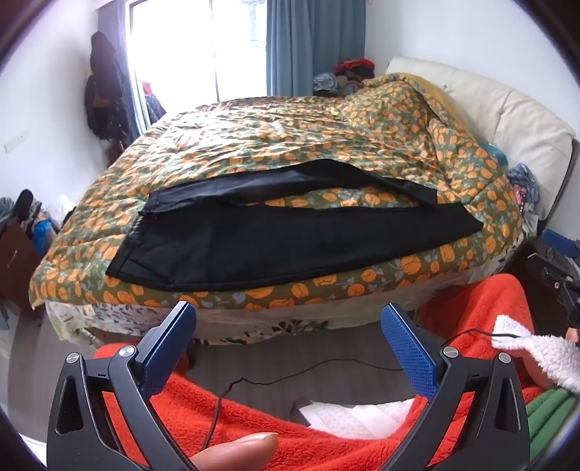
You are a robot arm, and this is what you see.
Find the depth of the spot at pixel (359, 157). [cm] 78 cm.
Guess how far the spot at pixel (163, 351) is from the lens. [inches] 3 in.
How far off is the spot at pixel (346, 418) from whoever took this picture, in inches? 9 in.
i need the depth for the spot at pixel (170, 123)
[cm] 122 cm.
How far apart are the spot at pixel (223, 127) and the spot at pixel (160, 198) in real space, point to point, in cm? 68 cm.
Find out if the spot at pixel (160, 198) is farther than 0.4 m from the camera Yes.
